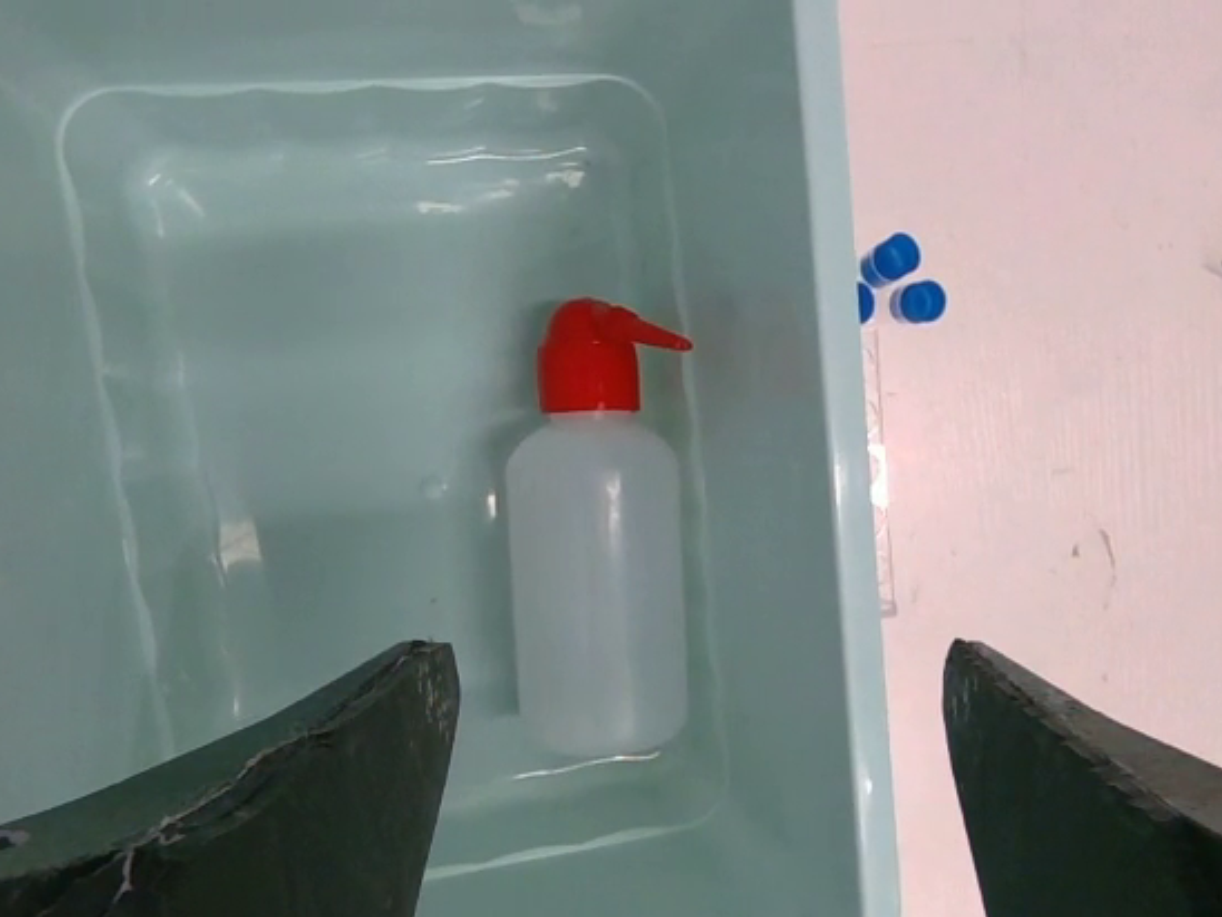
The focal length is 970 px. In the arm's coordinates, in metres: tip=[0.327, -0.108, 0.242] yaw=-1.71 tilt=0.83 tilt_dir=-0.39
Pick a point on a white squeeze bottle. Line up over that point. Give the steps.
White squeeze bottle: at (598, 585)
Spot straight below the gripper: (565, 558)
Offset right in the picture ≈ 0.010 m
Offset up in the picture ≈ -0.009 m
Picture right, in the arm's axes = (cos(yaw), sin(yaw)) = (cos(-1.71), sin(-1.71)) = (-0.139, -0.990)
Picture up, in the arm's axes = (-sin(yaw), cos(yaw)) = (0.990, -0.139)
Move = offset right × picture right + offset up × picture up = 0.010 × (-0.139, -0.990) + (-0.009) × (0.990, -0.139) = (-0.010, -0.009) m
Goal = tip + move = (0.327, -0.108) + (-0.010, -0.009) = (0.317, -0.117) m
Distance to move = √((-0.010)² + (-0.009)²) = 0.013 m
Lined up before the move (within 0.02 m)? 0.013 < 0.02, so yes
